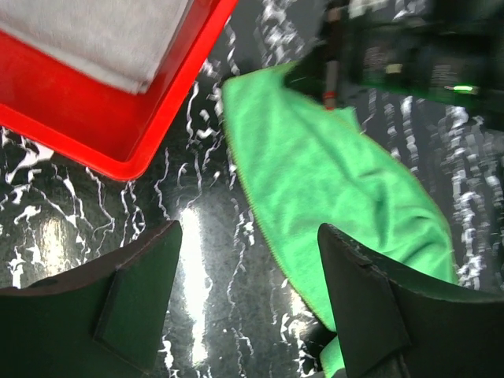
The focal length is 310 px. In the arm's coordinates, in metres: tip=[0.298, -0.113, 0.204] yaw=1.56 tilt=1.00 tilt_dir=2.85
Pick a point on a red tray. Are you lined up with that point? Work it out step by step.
Red tray: pixel (109, 129)
Spot straight below the gripper: (178, 221)
Error right in the picture: about -0.071 m
Error up in the picture: about 0.090 m
Picture right, in the arm's axes = (cos(yaw), sin(yaw)) = (cos(1.56), sin(1.56)) = (0.011, 1.000)
Picture up, in the arm's axes = (-sin(yaw), cos(yaw)) = (-1.000, 0.011)
Move = error right * picture right + error up * picture up = -0.071 * (0.011, 1.000) + 0.090 * (-1.000, 0.011) = (-0.091, -0.070) m
New position = tip + move = (0.298, -0.113) + (-0.091, -0.070) = (0.207, -0.183) m
Length of the move = sqrt((-0.091)^2 + (-0.070)^2) = 0.115 m
Lined up (within 0.02 m)? 0.115 >= 0.02, so no
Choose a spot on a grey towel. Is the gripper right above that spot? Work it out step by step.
Grey towel: pixel (114, 41)
Spot straight below the gripper: (178, 221)
Error right in the picture: about -0.070 m
Error up in the picture: about 0.165 m
Picture right, in the arm's axes = (cos(yaw), sin(yaw)) = (cos(1.56), sin(1.56)) = (0.011, 1.000)
Picture up, in the arm's axes = (-sin(yaw), cos(yaw)) = (-1.000, 0.011)
Move = error right * picture right + error up * picture up = -0.070 * (0.011, 1.000) + 0.165 * (-1.000, 0.011) = (-0.166, -0.068) m
New position = tip + move = (0.298, -0.113) + (-0.166, -0.068) = (0.132, -0.181) m
Length of the move = sqrt((-0.166)^2 + (-0.068)^2) = 0.179 m
Lined up (within 0.02 m)? 0.179 >= 0.02, so no
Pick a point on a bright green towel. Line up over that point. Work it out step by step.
Bright green towel: pixel (310, 171)
Spot straight below the gripper: (178, 221)
Error right in the picture: about 0.162 m
Error up in the picture: about 0.065 m
Picture right, in the arm's axes = (cos(yaw), sin(yaw)) = (cos(1.56), sin(1.56)) = (0.011, 1.000)
Picture up, in the arm's axes = (-sin(yaw), cos(yaw)) = (-1.000, 0.011)
Move = error right * picture right + error up * picture up = 0.162 * (0.011, 1.000) + 0.065 * (-1.000, 0.011) = (-0.063, 0.163) m
New position = tip + move = (0.298, -0.113) + (-0.063, 0.163) = (0.235, 0.050) m
Length of the move = sqrt((-0.063)^2 + 0.163^2) = 0.175 m
Lined up to begin with (within 0.02 m)? 0.175 >= 0.02, so no
